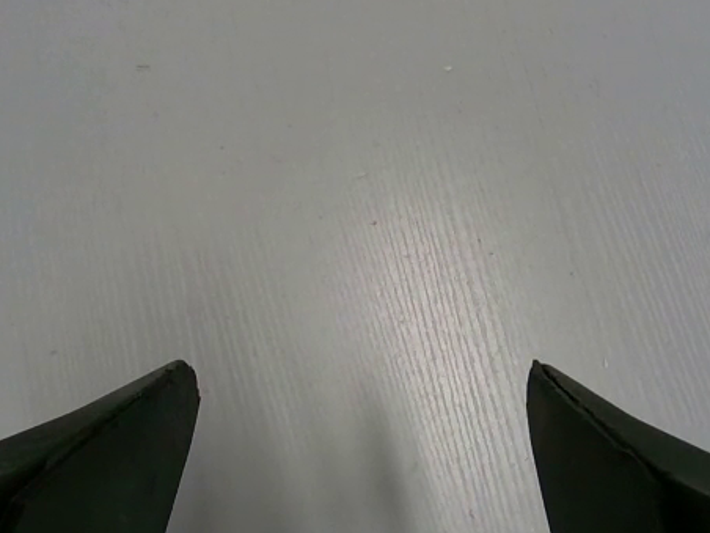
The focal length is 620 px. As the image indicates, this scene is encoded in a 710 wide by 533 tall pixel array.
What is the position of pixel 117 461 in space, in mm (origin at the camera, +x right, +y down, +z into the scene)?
(-42, 34, 107)

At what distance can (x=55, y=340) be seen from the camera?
28.7cm

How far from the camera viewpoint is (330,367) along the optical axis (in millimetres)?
284

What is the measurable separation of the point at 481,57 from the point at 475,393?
0.561ft

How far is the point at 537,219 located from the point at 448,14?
0.385ft

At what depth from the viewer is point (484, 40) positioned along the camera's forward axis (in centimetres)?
32.2

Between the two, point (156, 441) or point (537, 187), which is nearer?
point (156, 441)

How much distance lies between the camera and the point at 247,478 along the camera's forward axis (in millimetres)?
273

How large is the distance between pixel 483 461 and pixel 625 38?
0.231 m

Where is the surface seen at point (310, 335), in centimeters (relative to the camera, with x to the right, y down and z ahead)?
(-2.1, 3.2, 28.8)

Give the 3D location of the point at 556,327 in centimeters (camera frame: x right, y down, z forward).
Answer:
(9.7, 2.9, 28.9)

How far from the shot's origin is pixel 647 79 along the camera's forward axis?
31.8 centimetres

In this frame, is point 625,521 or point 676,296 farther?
point 676,296

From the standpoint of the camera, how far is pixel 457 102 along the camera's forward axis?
31.4 cm

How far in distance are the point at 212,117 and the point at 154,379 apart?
208 mm

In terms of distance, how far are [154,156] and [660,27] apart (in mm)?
270

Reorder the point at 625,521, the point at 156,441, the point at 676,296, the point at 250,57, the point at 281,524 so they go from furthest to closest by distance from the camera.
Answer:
1. the point at 250,57
2. the point at 676,296
3. the point at 281,524
4. the point at 156,441
5. the point at 625,521

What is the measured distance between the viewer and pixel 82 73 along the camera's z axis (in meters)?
0.316

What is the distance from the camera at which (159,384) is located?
128 mm

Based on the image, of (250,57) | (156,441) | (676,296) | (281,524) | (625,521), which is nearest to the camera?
(625,521)

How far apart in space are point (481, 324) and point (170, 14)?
220 mm

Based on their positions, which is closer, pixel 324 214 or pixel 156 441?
pixel 156 441

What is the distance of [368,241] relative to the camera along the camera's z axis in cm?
29.8
